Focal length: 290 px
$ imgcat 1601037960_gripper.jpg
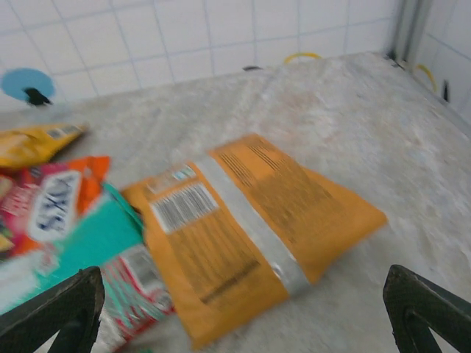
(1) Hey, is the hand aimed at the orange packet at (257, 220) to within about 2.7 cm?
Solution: nope
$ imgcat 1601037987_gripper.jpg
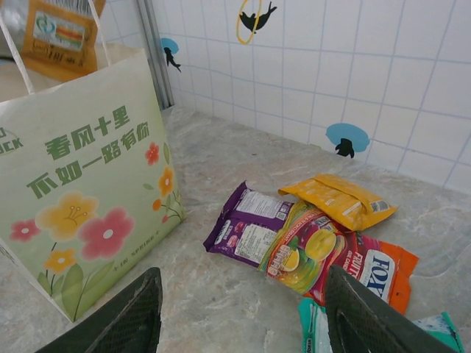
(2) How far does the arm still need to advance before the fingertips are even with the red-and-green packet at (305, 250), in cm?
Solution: around 20.7 cm
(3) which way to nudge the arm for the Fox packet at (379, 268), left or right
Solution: right
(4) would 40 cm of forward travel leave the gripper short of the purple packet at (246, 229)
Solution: nope
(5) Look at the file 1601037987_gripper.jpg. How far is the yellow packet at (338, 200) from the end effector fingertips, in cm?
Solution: around 33.7 cm
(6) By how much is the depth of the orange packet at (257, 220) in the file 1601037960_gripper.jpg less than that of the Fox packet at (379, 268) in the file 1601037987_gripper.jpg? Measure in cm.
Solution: 13.5 cm
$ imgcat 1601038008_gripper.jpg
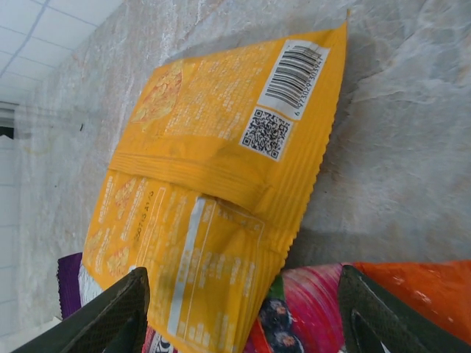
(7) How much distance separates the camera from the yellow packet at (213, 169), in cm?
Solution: around 10.1 cm
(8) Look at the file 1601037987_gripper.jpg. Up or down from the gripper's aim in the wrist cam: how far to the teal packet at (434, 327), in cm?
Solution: down by 18.0 cm
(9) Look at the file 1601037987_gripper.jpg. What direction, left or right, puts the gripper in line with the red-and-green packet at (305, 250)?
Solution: right
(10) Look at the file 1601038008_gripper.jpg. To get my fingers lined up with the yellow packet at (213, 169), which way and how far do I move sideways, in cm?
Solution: left by 1.1 cm
